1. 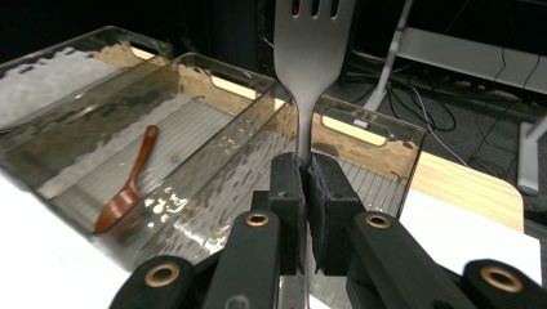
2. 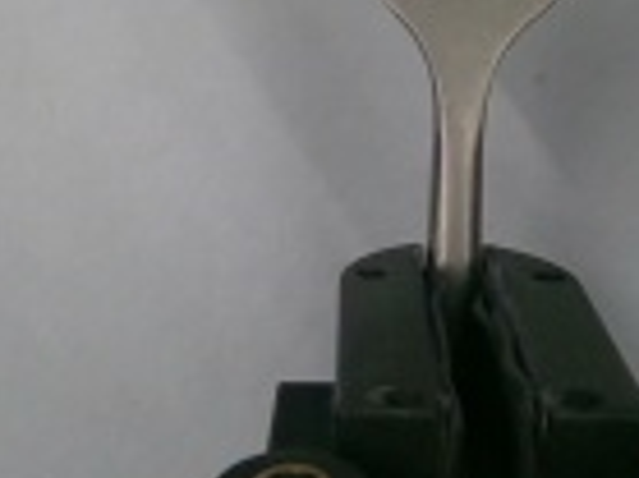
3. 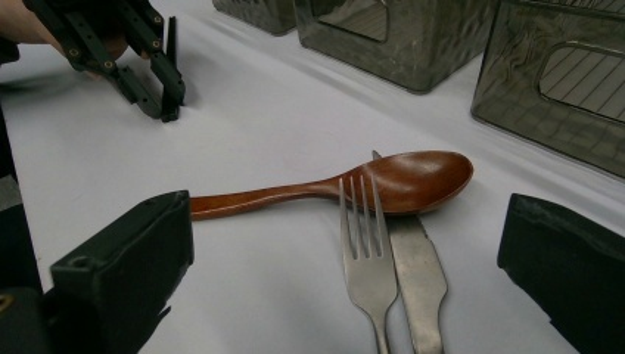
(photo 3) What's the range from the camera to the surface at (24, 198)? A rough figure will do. 9 in
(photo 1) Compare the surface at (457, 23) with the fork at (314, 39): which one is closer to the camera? the fork at (314, 39)
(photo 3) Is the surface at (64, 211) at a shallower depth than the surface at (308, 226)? nope
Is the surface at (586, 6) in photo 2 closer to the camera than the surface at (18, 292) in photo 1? yep
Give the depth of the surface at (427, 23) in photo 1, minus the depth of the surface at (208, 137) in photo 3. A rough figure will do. 49 in
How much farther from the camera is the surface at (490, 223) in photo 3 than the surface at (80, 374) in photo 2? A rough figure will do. 1 in
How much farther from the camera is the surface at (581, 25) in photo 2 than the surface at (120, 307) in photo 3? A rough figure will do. 3 in
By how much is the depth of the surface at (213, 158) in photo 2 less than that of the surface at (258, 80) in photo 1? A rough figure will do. 9 in
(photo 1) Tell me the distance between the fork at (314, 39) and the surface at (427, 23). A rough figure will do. 69 in
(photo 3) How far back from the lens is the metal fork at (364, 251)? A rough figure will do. 6 in
